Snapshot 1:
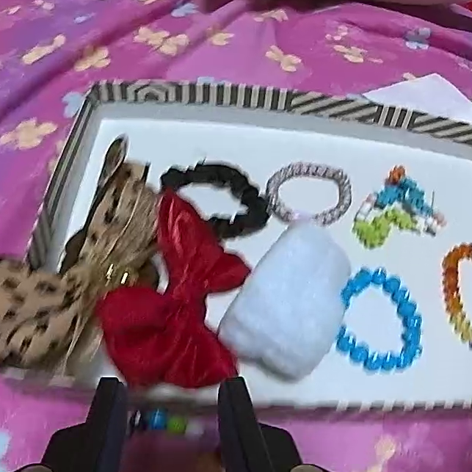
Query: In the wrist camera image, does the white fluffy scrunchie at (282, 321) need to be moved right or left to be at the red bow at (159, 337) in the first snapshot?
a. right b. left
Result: b
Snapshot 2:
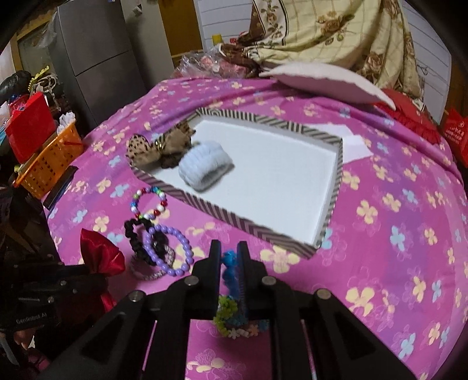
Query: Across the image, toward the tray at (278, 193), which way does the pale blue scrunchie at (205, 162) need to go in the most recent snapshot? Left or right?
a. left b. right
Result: b
